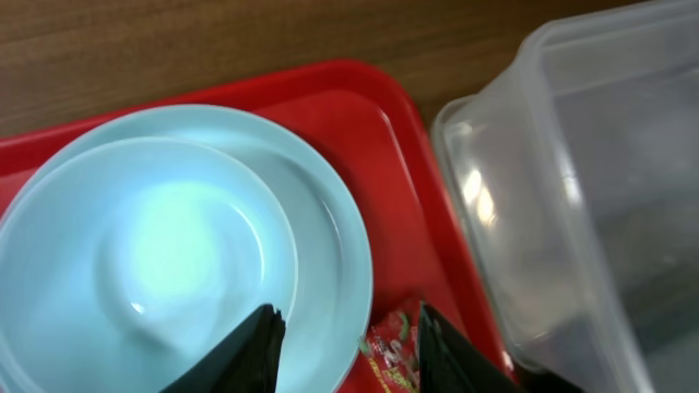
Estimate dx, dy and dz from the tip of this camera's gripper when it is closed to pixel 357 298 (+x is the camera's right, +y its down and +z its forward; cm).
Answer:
(0.5, 2.4, 10.6)

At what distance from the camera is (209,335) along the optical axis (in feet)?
0.632

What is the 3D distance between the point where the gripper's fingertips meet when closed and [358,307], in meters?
0.108

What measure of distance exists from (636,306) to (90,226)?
1.173 feet

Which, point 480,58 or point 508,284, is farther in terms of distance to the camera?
point 480,58

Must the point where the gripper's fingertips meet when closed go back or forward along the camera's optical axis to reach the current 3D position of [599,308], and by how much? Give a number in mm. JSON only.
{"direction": "forward", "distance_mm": 44}

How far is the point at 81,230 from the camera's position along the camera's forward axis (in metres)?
0.180

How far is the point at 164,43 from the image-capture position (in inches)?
8.21

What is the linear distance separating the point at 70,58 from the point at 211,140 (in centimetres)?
9.2

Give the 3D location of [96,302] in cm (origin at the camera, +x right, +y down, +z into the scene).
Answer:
(-13.2, 5.5, 18.2)

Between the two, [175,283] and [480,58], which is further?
[480,58]

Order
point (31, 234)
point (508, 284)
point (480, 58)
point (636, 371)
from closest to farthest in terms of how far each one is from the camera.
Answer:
point (636, 371)
point (31, 234)
point (508, 284)
point (480, 58)

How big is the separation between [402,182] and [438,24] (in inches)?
4.76

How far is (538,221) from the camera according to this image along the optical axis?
6.40 inches

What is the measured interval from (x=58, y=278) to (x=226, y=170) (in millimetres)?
98

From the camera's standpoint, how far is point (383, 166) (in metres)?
0.226

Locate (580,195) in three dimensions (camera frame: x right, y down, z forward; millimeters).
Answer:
(91, -1, 139)

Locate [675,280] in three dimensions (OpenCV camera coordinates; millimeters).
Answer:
(246, 62, 266)

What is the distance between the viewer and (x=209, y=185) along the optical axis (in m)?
0.198

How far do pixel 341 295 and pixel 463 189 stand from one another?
103 millimetres

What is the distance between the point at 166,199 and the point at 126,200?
20mm

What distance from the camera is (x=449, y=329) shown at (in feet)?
0.253

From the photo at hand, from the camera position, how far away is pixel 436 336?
0.244 feet

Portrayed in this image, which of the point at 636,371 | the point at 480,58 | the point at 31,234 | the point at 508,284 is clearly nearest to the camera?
the point at 636,371

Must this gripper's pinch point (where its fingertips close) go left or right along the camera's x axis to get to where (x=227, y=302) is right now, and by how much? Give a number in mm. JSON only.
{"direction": "left", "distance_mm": 67}

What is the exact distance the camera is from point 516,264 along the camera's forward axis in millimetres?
201

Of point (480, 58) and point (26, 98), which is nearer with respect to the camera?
point (26, 98)
